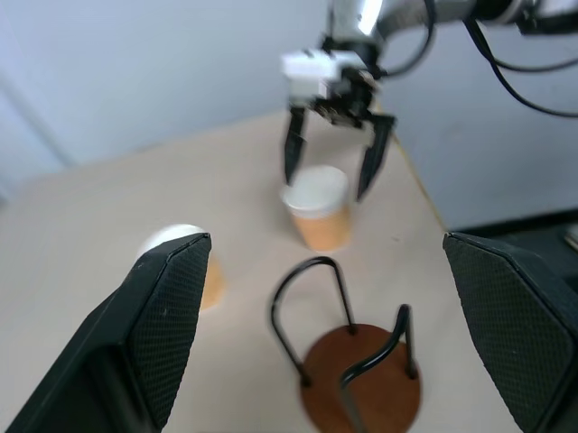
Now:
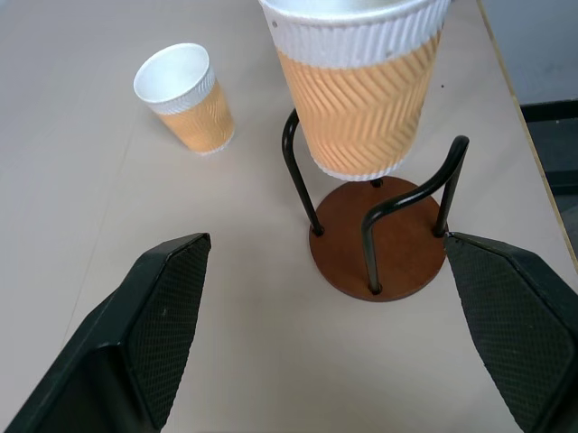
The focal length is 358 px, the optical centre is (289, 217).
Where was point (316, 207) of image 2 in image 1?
[304, 360]
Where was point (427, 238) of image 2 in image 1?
[403, 380]
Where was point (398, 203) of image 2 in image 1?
[366, 364]
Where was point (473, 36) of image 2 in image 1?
[413, 198]
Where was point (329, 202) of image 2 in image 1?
[314, 352]
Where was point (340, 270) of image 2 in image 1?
[329, 420]
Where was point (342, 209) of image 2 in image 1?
[325, 359]
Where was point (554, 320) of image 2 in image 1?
on the gripper
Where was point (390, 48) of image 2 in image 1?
moved
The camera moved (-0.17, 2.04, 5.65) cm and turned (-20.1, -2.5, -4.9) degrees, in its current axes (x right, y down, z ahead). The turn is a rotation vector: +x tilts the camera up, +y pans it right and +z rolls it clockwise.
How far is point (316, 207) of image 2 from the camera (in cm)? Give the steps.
Match in image 1: (304, 360)
Lens distortion: small
With the camera's turn undone = (304, 360) rotated by (20.1, 2.5, 4.9) degrees = (312, 229)
Disparity in y = 229 - 207 = 22 px
Pixels from centre = 229 - 217 = 12 px
Depth = (focal length × move down - pixels from centre × move ahead) / disparity = (358 × 2.04 - 12 × 5.65) / 22 = (730.32 - 67.8) / 22 = 662.52 / 22 = 30.1 cm
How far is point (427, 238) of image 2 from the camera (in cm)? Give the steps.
Match in image 1: (403, 380)
Lens distortion: small
With the camera's turn undone = (403, 380) rotated by (20.1, 2.5, 4.9) degrees = (401, 254)
Disparity in x = 401 - 427 = -26 px
Pixels from centre = 401 - 289 = 112 px
Depth = (focal length × move right - pixels from centre × move ahead) / disparity = (358 × (-0.17) - 112 × 5.65) / (-26) = (-60.86 - 632.8) / (-26) = -693.66 / (-26) = 26.7 cm
